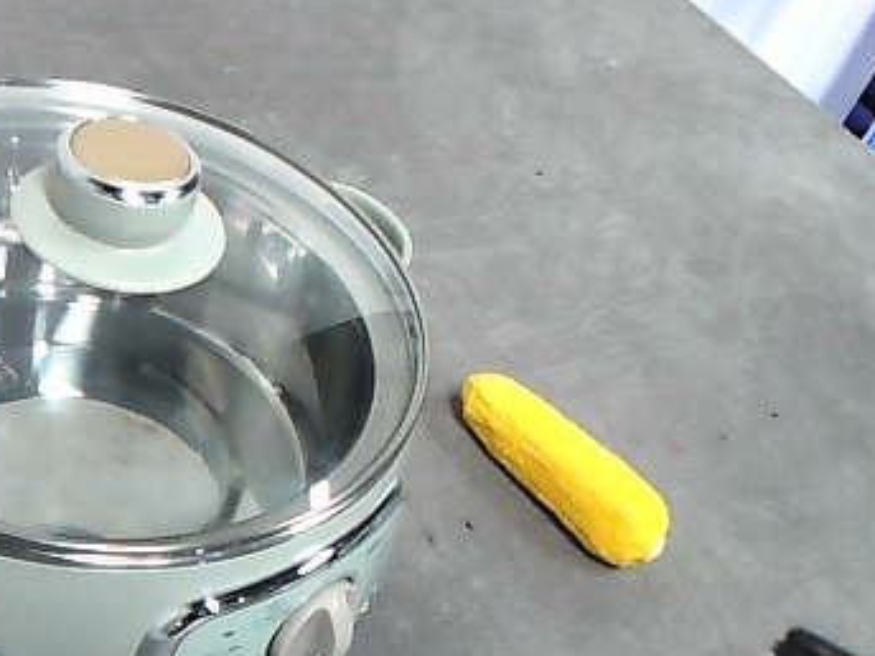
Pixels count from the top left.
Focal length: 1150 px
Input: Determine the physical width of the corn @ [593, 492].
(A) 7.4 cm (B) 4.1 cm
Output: B
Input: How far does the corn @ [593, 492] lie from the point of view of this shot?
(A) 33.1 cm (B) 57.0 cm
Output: B
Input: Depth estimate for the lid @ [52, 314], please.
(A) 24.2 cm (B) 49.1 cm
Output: B
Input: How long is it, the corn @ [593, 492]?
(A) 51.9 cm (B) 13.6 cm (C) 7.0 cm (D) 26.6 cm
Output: B
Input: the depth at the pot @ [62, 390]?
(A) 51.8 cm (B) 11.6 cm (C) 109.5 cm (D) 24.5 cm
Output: A
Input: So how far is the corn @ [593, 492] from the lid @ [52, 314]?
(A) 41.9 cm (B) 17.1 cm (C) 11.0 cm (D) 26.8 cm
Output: D
